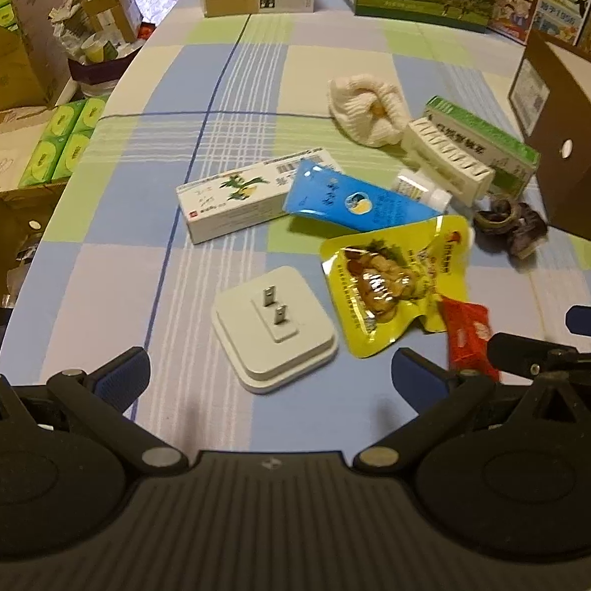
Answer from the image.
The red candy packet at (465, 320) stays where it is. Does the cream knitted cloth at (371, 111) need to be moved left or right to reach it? Right.
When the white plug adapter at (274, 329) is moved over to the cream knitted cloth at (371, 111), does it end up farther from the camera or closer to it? Farther.
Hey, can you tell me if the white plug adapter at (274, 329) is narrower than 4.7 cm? No.
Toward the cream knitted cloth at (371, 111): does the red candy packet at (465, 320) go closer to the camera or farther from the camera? Farther.
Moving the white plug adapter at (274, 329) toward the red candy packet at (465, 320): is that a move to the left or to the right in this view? Right.
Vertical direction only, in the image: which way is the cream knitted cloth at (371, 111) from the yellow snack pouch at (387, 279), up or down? Up.
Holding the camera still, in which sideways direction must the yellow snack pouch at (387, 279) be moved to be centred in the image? Left.
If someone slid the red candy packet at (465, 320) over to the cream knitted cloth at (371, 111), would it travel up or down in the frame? Up.
